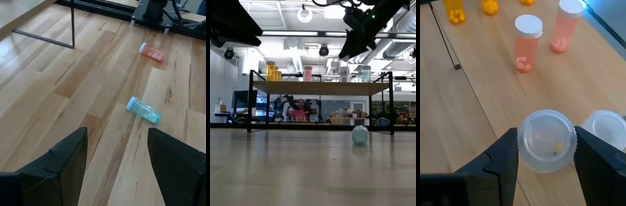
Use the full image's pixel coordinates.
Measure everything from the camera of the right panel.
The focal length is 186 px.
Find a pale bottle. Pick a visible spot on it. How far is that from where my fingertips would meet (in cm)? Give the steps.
Where the fingertips would meet: at (546, 135), depth ≈ 10.9 cm
Pale bottle: at (547, 140), depth ≈ 9.8 cm
Forward = object depth - fingertip depth = 9.8 - 10.9 = -1.1 cm
Right of the fingertips ≈ -0.1 cm
Down from the fingertips ≈ 0.1 cm
Distance = √(forward² + right² + down²) = √((-1.1)² + (-0.1)² + 0.1²) = 1.1 cm
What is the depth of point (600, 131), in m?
0.12
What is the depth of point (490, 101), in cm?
19.8
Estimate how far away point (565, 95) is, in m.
0.21
